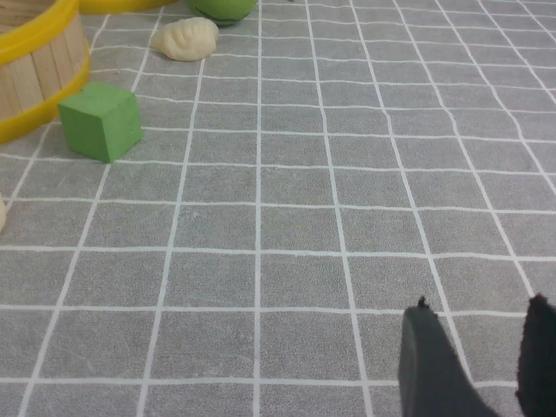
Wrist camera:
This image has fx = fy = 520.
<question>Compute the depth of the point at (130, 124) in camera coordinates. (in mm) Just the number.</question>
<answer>350</answer>
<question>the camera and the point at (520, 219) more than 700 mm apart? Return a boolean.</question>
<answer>false</answer>
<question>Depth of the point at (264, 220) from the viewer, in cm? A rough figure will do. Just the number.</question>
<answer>31</answer>
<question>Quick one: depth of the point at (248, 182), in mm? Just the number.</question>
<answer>339</answer>
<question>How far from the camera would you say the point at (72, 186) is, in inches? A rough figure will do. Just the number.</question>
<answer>13</answer>
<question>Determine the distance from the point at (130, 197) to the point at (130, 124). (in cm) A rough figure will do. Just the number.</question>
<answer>6</answer>
